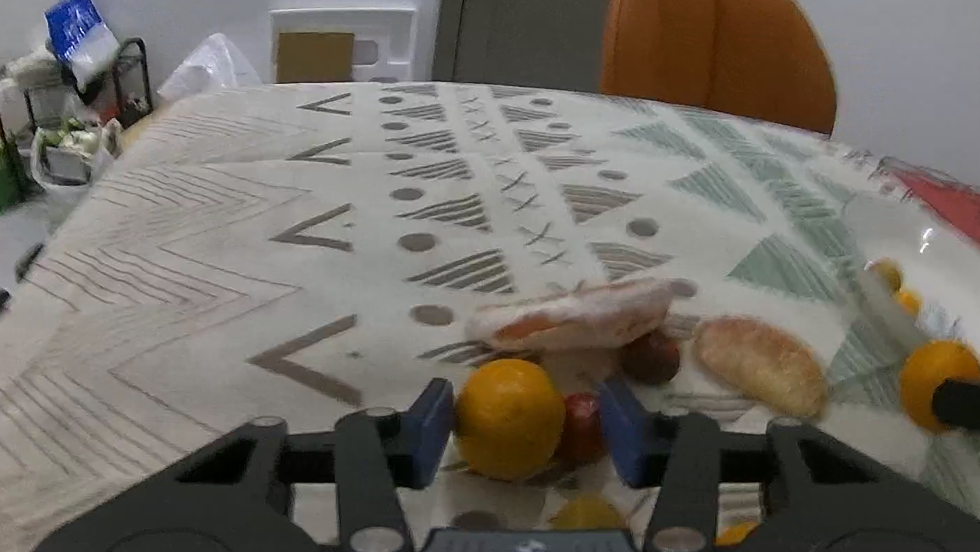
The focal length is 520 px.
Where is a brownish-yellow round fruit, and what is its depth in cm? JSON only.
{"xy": [509, 416], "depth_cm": 14.8}
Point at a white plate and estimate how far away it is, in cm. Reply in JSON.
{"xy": [941, 263], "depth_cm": 31.1}
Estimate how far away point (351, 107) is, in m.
0.360
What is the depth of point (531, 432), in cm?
15.0
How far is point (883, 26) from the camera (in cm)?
87.4
